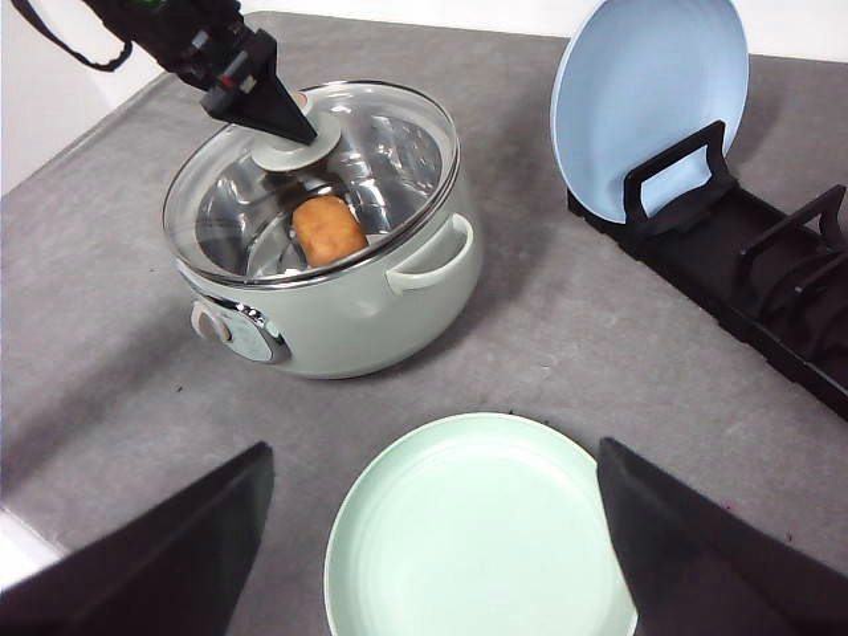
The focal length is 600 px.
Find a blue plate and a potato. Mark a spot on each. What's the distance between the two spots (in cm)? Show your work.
Blue plate: at (651, 105), depth ≈ 52.2 cm
Potato: at (330, 228), depth ≈ 48.8 cm
Gap across the image ≈ 29.4 cm
Depth gap = 52.2 - 48.8 = 3.4 cm
Straight-line distance = sqrt(gap across the image^2 + depth gap^2) = sqrt(29.4^2 + 3.4^2) = 29.6 cm
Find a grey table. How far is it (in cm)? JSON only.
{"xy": [557, 346], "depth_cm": 49.2}
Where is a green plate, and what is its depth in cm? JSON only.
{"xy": [480, 530], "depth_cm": 40.6}
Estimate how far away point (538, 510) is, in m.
0.41
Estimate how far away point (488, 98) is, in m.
0.73
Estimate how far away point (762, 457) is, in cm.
40.7
